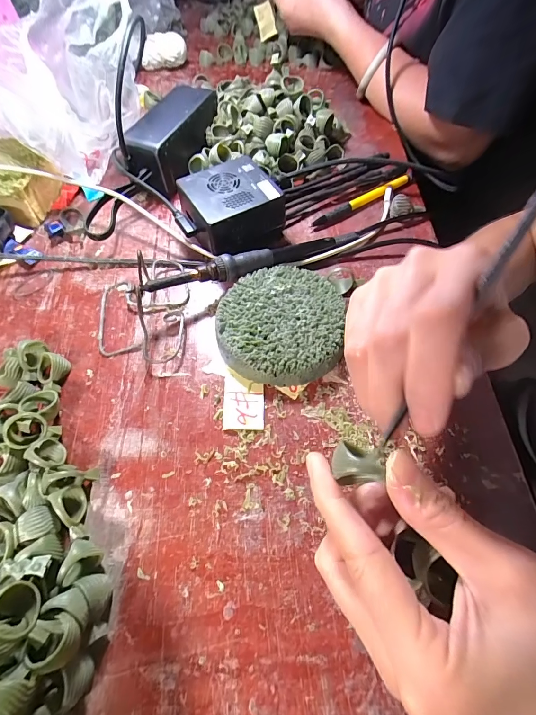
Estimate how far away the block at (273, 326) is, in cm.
27.5
